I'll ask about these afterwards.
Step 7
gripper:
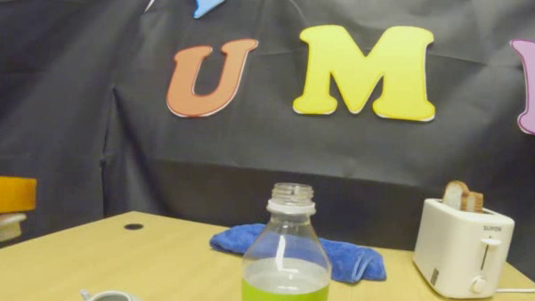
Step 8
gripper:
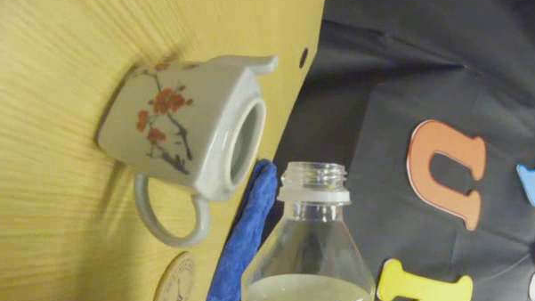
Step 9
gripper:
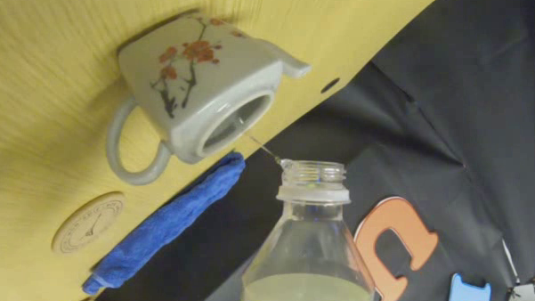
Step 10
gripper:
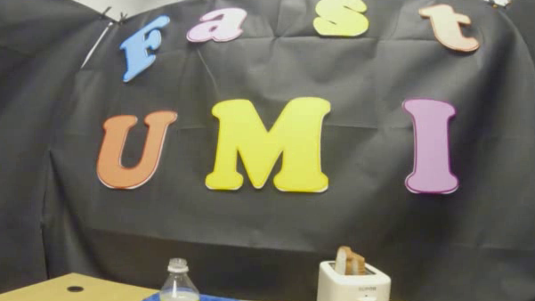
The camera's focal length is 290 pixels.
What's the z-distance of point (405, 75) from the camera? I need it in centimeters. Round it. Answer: Close to 83 centimeters.
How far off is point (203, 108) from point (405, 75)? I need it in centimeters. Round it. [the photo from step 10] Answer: About 69 centimeters apart.
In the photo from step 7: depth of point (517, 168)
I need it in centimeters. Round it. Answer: Depth: 49 centimeters.
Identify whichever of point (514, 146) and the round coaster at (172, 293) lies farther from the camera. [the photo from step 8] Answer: I'd go with point (514, 146).
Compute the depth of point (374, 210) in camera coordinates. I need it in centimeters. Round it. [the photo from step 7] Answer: It's roughly 66 centimeters from the lens.
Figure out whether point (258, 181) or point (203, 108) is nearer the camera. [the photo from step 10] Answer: Point (258, 181).
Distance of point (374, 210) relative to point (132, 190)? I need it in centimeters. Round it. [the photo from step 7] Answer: The distance is about 92 centimeters.
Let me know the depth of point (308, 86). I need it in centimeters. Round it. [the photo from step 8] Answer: Roughly 89 centimeters.
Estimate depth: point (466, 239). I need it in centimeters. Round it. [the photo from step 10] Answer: Approximately 61 centimeters.
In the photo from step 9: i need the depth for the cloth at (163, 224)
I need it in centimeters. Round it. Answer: Close to 45 centimeters.
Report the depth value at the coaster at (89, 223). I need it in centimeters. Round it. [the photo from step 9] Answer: It's roughly 25 centimeters from the lens.
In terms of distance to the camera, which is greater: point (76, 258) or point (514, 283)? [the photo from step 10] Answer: I'd go with point (76, 258).
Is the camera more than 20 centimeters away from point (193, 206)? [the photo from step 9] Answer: yes
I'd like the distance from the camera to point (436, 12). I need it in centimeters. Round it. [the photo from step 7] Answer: Roughly 66 centimeters from the viewpoint.
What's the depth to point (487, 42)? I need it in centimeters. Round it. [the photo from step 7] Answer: 57 centimeters or so.
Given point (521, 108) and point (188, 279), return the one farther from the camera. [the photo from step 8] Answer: Point (521, 108) is deeper.
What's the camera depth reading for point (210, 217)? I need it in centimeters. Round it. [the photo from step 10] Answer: Approximately 84 centimeters.
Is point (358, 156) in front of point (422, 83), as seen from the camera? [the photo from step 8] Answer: yes
